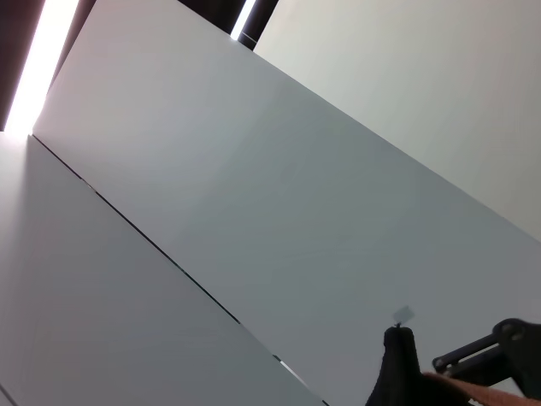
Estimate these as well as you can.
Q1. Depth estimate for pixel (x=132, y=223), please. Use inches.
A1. 35.3

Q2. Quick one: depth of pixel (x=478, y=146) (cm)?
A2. 136.5

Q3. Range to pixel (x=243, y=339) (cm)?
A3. 79.2

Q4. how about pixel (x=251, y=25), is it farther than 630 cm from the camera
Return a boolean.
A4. false

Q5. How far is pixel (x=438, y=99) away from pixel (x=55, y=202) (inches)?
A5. 40.2

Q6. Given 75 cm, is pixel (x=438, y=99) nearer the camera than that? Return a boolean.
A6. false

